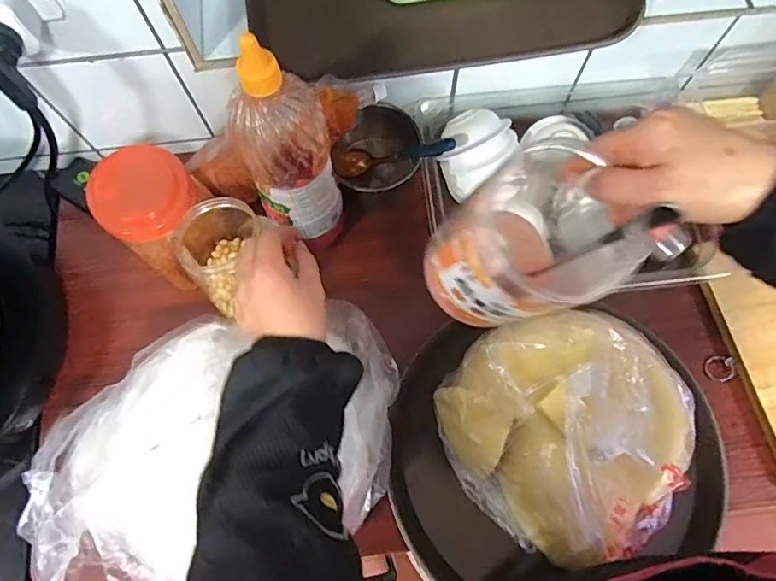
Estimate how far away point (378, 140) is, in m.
0.61
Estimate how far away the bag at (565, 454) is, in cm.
48.0
